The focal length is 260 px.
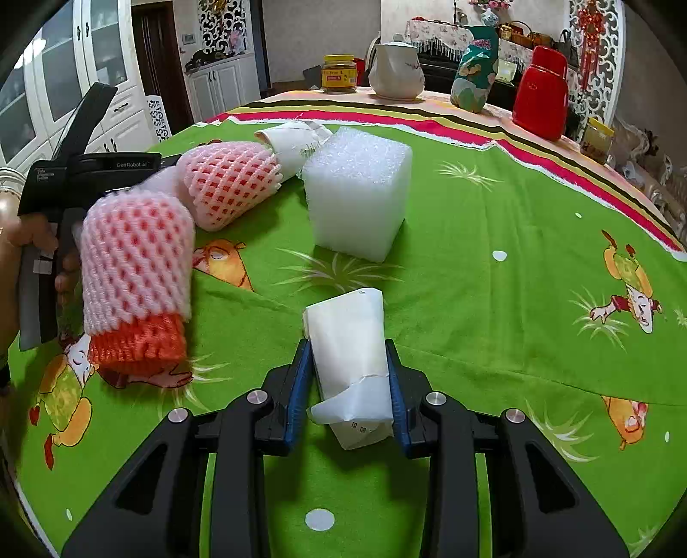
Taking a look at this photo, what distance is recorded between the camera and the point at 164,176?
5.69 inches

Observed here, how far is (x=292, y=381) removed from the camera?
3.38 inches

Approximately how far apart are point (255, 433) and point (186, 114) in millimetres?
3650

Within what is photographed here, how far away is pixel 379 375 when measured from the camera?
0.10 metres

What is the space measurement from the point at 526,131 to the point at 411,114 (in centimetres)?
29.2

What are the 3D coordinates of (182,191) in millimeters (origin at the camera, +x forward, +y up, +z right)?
(153, 65, -115)

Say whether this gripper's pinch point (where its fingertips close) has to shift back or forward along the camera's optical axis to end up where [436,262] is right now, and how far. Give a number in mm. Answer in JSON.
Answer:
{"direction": "forward", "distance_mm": 42}

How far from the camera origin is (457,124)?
14.82 inches

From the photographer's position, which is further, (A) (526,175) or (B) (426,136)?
(B) (426,136)

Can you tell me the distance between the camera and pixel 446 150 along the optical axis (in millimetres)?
292

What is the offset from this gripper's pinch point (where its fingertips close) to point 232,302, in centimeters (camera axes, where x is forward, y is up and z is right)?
(2.3, 2.5, -7.1)

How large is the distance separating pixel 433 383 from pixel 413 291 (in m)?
0.06

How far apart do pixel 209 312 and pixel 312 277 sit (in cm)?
6.9

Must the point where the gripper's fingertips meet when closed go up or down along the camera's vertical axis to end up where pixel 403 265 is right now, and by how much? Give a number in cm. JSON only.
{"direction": "up", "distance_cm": 4.8}

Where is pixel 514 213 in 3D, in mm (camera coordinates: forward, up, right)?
(207, 66, 158)

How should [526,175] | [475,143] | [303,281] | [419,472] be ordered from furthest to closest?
[475,143], [526,175], [303,281], [419,472]

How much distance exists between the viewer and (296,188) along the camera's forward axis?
0.758 feet

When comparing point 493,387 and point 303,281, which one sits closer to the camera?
point 493,387

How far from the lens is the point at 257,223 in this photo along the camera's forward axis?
199 millimetres

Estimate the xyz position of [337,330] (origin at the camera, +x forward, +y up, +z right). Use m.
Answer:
(0.109, -0.020, -0.003)

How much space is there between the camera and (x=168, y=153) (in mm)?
350

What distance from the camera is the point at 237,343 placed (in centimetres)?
13.5

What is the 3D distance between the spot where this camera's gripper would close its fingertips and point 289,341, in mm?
33

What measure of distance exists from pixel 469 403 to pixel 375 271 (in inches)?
3.79

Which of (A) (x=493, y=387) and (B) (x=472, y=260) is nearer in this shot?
(A) (x=493, y=387)

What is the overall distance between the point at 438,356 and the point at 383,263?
0.07 metres

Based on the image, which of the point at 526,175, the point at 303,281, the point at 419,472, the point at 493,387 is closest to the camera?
the point at 419,472
